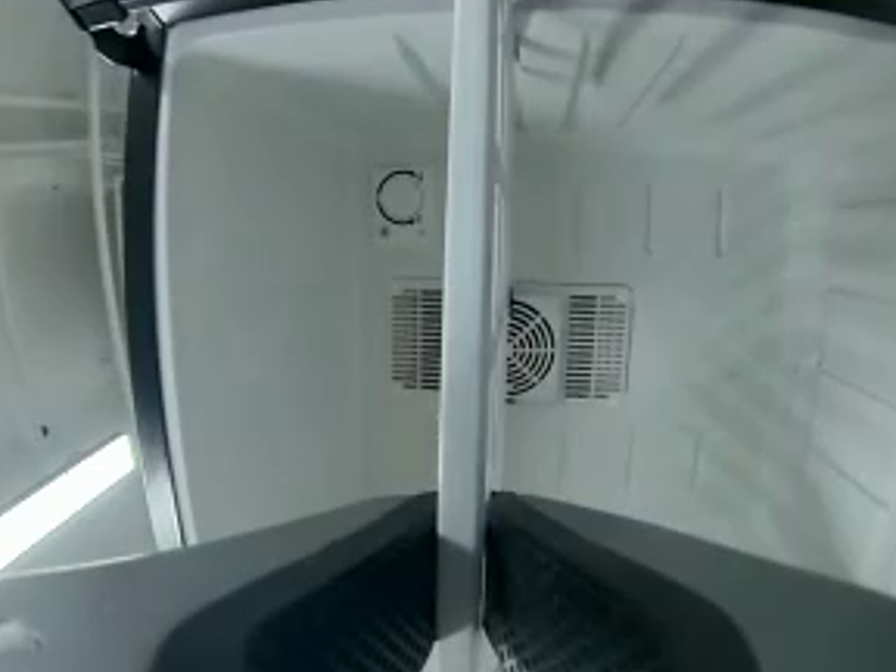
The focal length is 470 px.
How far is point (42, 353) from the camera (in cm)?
197.1
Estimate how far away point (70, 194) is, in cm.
211.9
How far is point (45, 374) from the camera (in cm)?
198.0
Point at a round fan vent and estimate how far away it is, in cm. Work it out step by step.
Position in the image: (530, 334)
Endpoints: (530, 306), (530, 390)
Span in pixels = 390 - 306 = 84 px
True span ≈ 7.1 cm
Distance from the camera = focal length · true span / span in pixels = 470 · 7.1 / 84 = 39.7 cm
